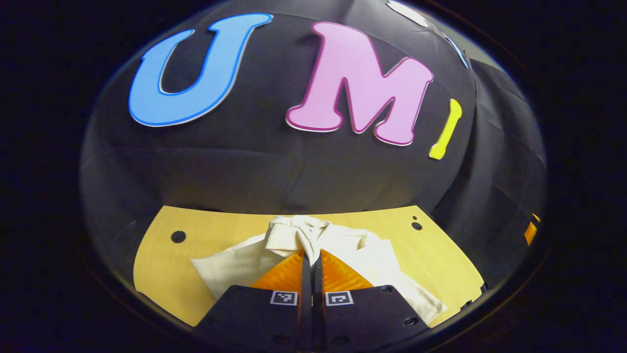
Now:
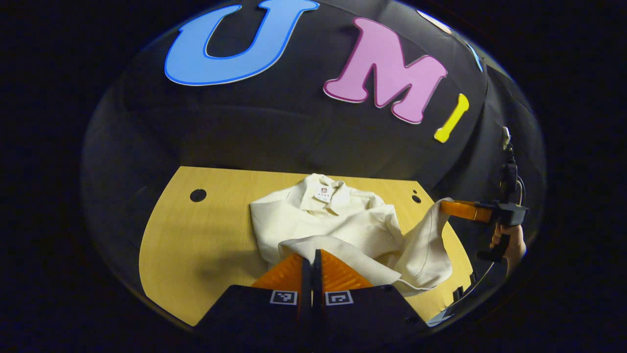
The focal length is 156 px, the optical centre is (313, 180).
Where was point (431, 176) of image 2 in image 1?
[430, 198]
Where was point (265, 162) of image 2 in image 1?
[242, 204]
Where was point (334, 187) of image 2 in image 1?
[320, 228]
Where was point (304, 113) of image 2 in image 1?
[271, 150]
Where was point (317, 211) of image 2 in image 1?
hidden
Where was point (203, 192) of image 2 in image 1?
[182, 234]
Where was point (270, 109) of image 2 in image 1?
[233, 148]
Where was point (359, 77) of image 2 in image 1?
[328, 98]
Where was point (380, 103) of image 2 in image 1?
[359, 127]
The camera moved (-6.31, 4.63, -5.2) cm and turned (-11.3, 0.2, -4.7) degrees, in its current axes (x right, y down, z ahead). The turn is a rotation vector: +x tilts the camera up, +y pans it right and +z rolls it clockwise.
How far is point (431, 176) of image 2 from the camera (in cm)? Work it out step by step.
Same point in image 1: (430, 198)
Lens distortion: too large to triangulate
Estimated depth ≈ 70.2 cm
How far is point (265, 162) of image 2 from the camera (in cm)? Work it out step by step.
Same point in image 1: (242, 204)
Lens distortion: too large to triangulate
Estimated depth ≈ 49.3 cm
